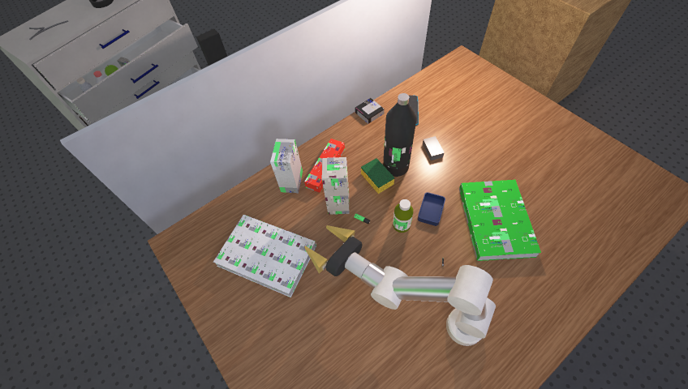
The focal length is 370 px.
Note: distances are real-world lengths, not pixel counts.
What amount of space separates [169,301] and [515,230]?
1.51 m

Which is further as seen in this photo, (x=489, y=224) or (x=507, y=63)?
(x=507, y=63)

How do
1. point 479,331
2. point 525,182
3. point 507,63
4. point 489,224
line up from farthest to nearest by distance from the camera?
1. point 507,63
2. point 525,182
3. point 489,224
4. point 479,331

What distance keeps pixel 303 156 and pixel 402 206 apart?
0.44 m

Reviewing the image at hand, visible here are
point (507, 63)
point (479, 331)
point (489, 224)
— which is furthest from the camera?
point (507, 63)

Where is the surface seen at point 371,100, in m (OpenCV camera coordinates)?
(0.102, -0.352, 1.404)

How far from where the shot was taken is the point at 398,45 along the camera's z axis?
1664mm

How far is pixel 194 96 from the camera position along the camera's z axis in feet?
3.86

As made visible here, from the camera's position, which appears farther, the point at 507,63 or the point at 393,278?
the point at 507,63

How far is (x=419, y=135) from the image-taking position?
133.7cm

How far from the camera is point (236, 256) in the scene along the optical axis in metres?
1.08

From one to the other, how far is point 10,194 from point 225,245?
72.22 inches

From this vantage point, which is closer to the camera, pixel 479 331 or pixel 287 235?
pixel 479 331

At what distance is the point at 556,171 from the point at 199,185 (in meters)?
1.28

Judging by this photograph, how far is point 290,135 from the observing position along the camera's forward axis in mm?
1600

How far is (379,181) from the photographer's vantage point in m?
1.19

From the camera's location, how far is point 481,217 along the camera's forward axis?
1.11m

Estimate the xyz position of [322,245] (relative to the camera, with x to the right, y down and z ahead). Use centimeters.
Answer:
(-6.5, 15.5, 112.5)

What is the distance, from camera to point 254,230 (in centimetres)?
112.8

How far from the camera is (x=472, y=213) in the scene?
1.12 metres

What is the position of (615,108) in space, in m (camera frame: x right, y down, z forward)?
(1.614, -0.514, 2.221)

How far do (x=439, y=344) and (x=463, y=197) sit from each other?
1.464ft

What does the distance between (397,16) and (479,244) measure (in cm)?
100.3
